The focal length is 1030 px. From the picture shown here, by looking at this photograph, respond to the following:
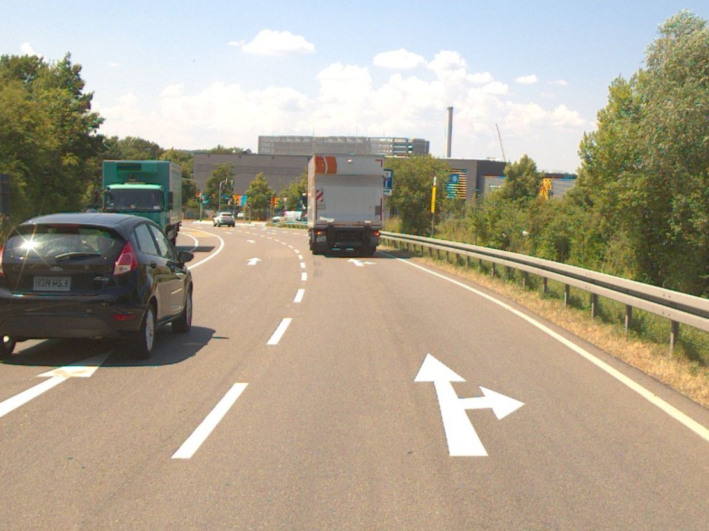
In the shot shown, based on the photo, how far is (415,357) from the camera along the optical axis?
11454 mm

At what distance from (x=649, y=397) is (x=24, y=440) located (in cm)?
508

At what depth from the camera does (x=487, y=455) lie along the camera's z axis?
671 cm

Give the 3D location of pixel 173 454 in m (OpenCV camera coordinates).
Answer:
(-1.16, 1.16, 6.81)

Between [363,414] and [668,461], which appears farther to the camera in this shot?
[363,414]

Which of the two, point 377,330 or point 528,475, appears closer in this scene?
point 528,475

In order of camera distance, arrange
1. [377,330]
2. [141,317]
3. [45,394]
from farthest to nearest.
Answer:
[377,330] → [141,317] → [45,394]

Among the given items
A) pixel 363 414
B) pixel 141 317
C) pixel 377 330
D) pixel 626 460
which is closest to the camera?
pixel 626 460

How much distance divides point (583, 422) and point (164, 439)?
3086 millimetres

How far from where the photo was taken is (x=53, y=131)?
5370 cm

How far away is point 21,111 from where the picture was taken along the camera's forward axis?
4967 centimetres

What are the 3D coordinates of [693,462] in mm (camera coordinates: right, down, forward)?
(2174, 1213, 6561)

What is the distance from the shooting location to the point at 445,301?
735 inches

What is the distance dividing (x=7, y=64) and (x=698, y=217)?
149 ft

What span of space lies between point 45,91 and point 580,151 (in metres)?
35.3

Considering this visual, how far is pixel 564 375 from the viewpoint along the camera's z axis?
33.2 feet

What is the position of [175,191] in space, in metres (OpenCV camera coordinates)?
(-7.20, -2.87, 42.35)

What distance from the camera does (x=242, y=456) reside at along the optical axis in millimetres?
6740

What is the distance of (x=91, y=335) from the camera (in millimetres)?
9633

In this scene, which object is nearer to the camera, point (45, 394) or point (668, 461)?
point (668, 461)

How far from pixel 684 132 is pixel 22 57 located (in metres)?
44.6

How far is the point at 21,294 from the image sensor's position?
956 cm

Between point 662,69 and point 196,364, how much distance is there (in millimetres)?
31290
